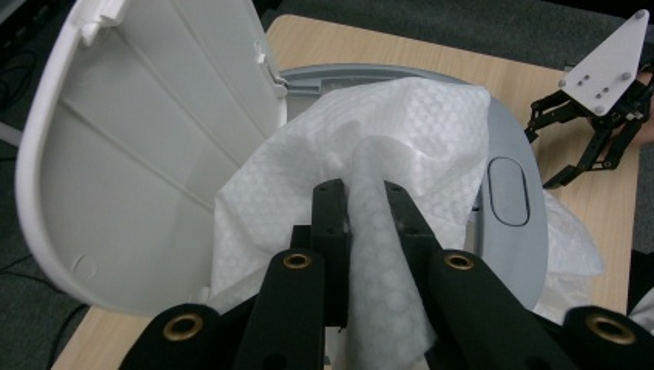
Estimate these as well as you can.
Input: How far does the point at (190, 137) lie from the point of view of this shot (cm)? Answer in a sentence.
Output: Seen from the camera, the point at (190, 137) lies at a depth of 14.8 cm.
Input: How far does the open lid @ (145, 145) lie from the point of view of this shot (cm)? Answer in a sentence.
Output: Seen from the camera, the open lid @ (145, 145) lies at a depth of 12.1 cm.
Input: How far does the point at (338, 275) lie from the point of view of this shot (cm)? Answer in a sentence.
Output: Seen from the camera, the point at (338, 275) lies at a depth of 7.8 cm.
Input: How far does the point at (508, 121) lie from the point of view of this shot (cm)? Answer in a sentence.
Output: Seen from the camera, the point at (508, 121) lies at a depth of 20.7 cm.
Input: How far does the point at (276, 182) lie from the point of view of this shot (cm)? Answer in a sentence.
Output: Seen from the camera, the point at (276, 182) lies at a depth of 15.2 cm.
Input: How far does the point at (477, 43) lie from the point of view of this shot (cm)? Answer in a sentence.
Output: Seen from the camera, the point at (477, 43) lies at a depth of 138.5 cm.
